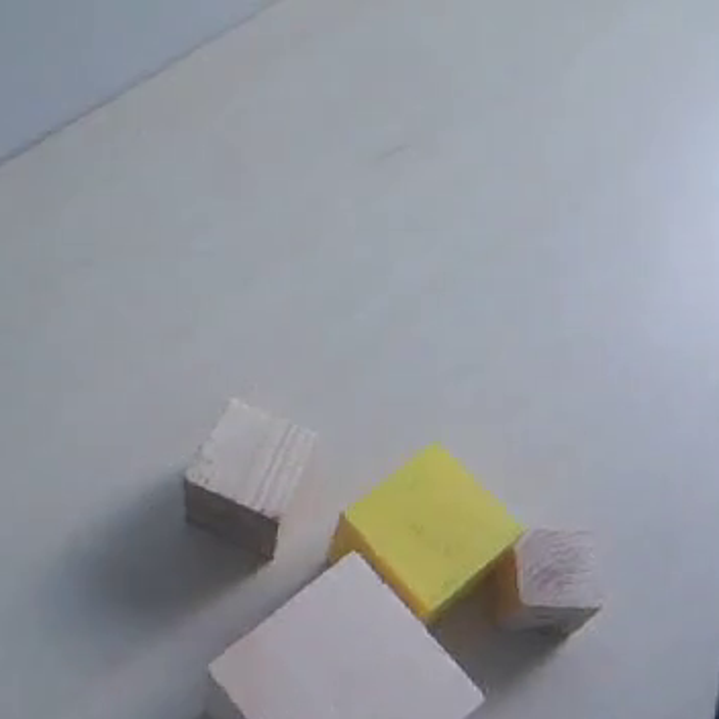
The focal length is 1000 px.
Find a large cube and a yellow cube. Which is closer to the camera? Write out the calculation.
Large cube: pixel (338, 693), depth ≈ 39.0 cm
Yellow cube: pixel (429, 530), depth ≈ 44.5 cm
Depths: 39.0 < 44.5
Closer: large cube
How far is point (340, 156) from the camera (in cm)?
61.8
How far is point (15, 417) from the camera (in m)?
0.517
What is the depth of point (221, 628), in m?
0.478
